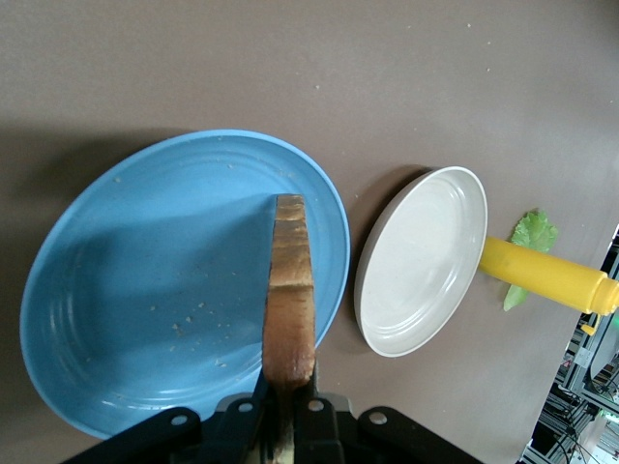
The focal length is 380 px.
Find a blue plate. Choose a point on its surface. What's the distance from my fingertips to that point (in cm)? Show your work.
Where the fingertips would meet: at (289, 377), depth ≈ 16.4 cm
Blue plate: at (145, 295), depth ≈ 21.6 cm
Forward = object depth − fingertip depth = 21.6 − 16.4 = 5.2 cm
Right of the fingertips ≈ -8.6 cm
Down from the fingertips ≈ -2.8 cm
Straight-line distance = √(forward² + right² + down²) = √(5.2² + (-8.6)² + (-2.8)²) = 10.4 cm
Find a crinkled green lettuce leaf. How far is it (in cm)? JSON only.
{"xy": [536, 234], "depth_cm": 57.0}
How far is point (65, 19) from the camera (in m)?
0.160
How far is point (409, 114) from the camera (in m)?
0.320
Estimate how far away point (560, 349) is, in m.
1.063
